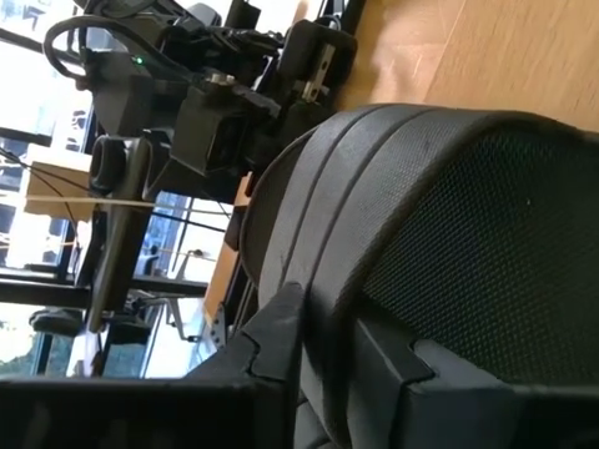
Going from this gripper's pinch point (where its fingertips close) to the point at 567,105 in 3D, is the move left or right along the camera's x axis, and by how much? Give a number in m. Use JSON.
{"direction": "right", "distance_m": 0.174}

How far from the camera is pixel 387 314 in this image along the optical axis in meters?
0.083

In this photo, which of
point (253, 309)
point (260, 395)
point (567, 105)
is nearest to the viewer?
point (260, 395)

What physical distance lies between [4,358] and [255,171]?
10.456 ft

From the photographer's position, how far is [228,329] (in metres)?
0.581

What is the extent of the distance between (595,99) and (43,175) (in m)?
0.954

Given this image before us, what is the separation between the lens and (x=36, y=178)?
0.840 metres

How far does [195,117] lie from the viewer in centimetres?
28.4

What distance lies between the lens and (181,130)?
0.288 metres

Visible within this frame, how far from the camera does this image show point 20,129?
589 millimetres

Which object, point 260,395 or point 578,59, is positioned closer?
point 260,395

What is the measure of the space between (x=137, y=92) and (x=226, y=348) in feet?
0.925

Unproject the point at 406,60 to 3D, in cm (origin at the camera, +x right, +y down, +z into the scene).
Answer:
(10.7, -16.4, 41.0)

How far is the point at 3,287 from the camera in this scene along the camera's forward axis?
32.07 inches

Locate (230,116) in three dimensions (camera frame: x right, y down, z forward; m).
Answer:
(-0.050, -0.078, 0.291)

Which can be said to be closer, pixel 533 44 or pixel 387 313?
pixel 387 313

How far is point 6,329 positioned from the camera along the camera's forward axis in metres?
2.617

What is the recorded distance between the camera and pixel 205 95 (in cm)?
27.7

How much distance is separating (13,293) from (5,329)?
2325 mm

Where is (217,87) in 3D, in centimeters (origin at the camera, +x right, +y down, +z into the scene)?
(-5.7, -9.4, 27.7)

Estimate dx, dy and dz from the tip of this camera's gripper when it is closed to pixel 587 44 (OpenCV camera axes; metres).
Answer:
(0.185, -0.139, 0.165)

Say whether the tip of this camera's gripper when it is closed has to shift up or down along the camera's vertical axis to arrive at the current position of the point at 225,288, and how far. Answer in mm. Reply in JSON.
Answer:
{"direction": "down", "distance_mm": 82}

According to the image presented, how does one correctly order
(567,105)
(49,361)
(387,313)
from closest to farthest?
(387,313) → (567,105) → (49,361)

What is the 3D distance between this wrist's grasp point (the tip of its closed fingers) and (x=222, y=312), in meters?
0.519

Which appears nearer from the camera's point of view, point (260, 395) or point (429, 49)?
point (260, 395)

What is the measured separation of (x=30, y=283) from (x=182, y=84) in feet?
2.478

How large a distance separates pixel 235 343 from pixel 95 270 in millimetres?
933
